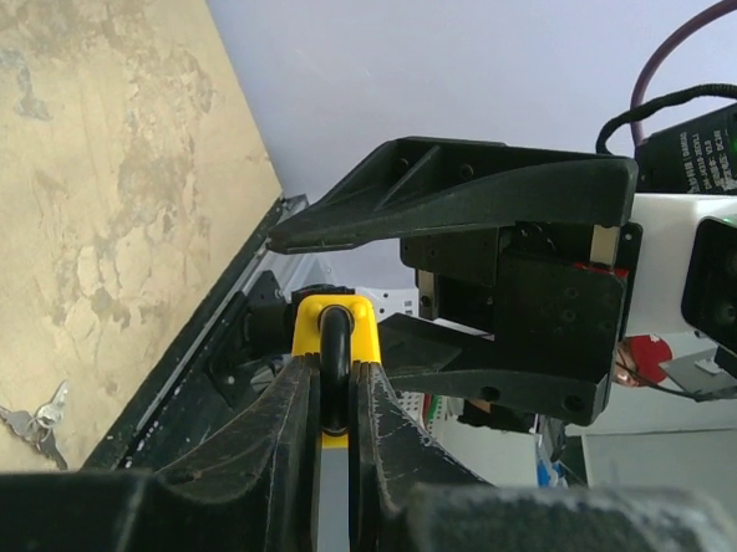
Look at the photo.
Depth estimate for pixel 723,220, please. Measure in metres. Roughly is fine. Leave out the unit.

0.19

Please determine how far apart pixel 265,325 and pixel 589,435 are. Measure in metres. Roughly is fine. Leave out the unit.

3.07

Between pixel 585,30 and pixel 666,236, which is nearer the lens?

pixel 666,236

